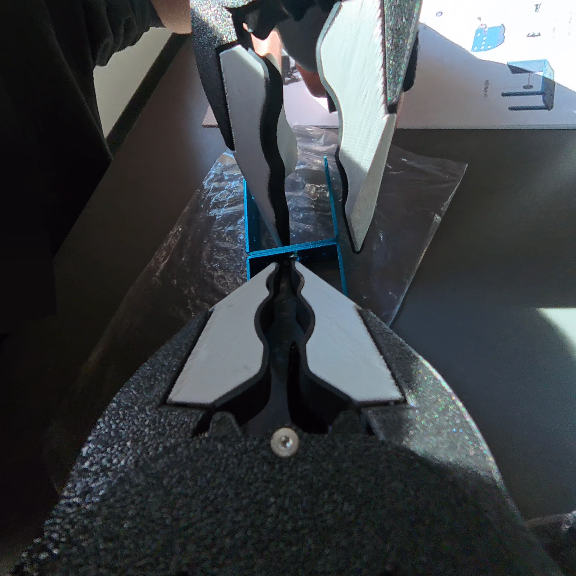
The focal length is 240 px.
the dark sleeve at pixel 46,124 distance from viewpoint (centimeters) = 20.1
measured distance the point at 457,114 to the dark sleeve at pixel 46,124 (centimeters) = 32.0
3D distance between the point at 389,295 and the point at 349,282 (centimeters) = 2.6
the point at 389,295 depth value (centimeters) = 14.9
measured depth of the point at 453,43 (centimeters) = 17.8
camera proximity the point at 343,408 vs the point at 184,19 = point at 343,408
